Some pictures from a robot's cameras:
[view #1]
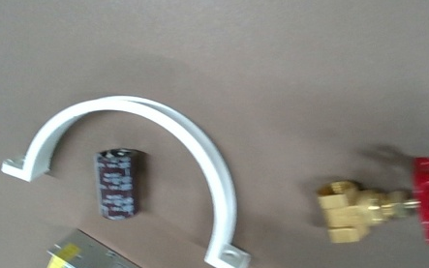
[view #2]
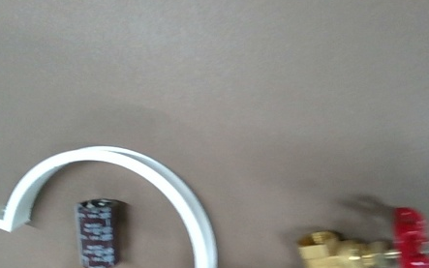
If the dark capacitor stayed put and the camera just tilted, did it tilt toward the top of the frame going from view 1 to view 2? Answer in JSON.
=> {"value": "yes"}
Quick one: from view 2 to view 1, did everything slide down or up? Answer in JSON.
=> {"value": "up"}
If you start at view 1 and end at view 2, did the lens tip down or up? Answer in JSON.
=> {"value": "up"}
